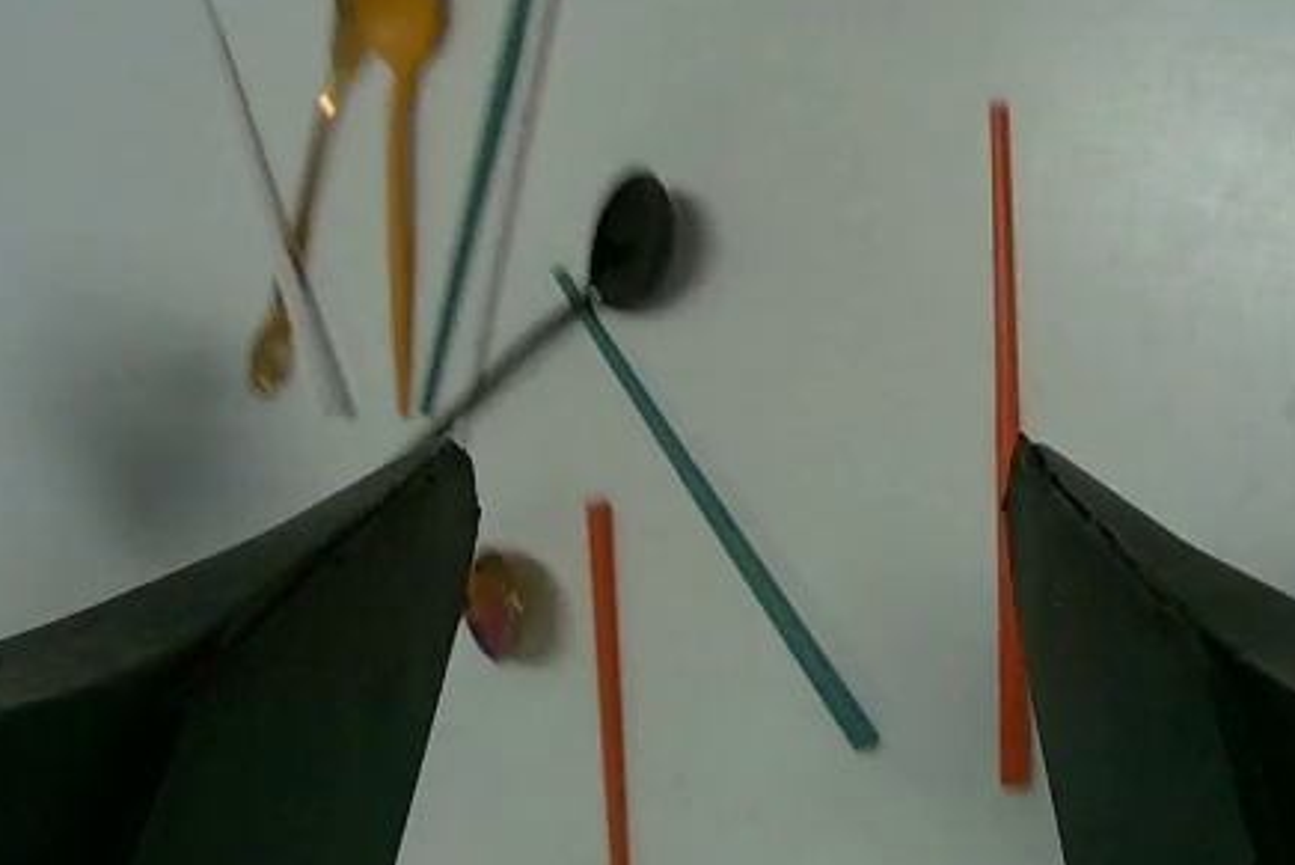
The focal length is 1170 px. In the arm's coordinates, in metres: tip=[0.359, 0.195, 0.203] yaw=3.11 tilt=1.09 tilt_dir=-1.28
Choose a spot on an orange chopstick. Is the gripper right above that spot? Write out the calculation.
Orange chopstick: pixel (598, 506)
Spot straight below the gripper: (1123, 471)
Gap right in the picture ≈ -0.174 m
Gap up in the picture ≈ -0.014 m
Picture right, in the arm's axes = (cos(yaw), sin(yaw)) = (cos(3.11), sin(3.11)) = (-1.000, 0.032)
Picture up, in the arm's axes = (-sin(yaw), cos(yaw)) = (-0.032, -1.000)
Move = gap right * picture right + gap up * picture up = -0.174 * (-1.000, 0.032) + (-0.014) * (-0.032, -1.000) = (0.174, 0.008) m
Goal = tip + move = (0.359, 0.195) + (0.174, 0.008) = (0.533, 0.203) m
Length of the move = sqrt(0.174^2 + 0.008^2) = 0.174 m
Lined up (within 0.02 m)? 0.174 >= 0.02, so no
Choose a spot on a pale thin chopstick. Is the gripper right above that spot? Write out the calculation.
Pale thin chopstick: pixel (256, 144)
Spot straight below the gripper: (1123, 471)
Gap right in the picture ≈ -0.361 m
Gap up in the picture ≈ 0.134 m
Picture right, in the arm's axes = (cos(yaw), sin(yaw)) = (cos(3.11), sin(3.11)) = (-1.000, 0.032)
Picture up, in the arm's axes = (-sin(yaw), cos(yaw)) = (-0.032, -1.000)
Move = gap right * picture right + gap up * picture up = -0.361 * (-1.000, 0.032) + 0.134 * (-0.032, -1.000) = (0.357, -0.146) m
Goal = tip + move = (0.359, 0.195) + (0.357, -0.146) = (0.716, 0.049) m
Length of the move = sqrt(0.357^2 + (-0.146)^2) = 0.386 m
Lined up (within 0.02 m)? 0.386 >= 0.02, so no
